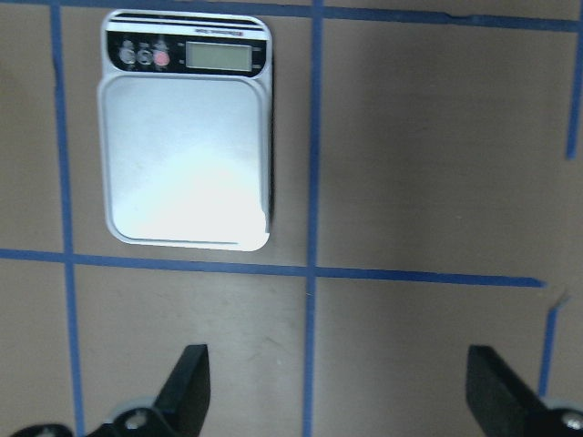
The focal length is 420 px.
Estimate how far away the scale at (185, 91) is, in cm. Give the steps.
Physical span ≈ 14.6 cm
Opposite edges: (100, 129), (271, 131)
Apparent span = √((271 - 100)² + (131 - 129)²) = 171 px
Distance from the camera = focal length × physical span / apparent span = 420 × 14.6 / 171 = 35.9 cm
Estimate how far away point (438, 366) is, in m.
0.43
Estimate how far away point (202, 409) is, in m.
0.14
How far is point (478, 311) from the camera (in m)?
0.42
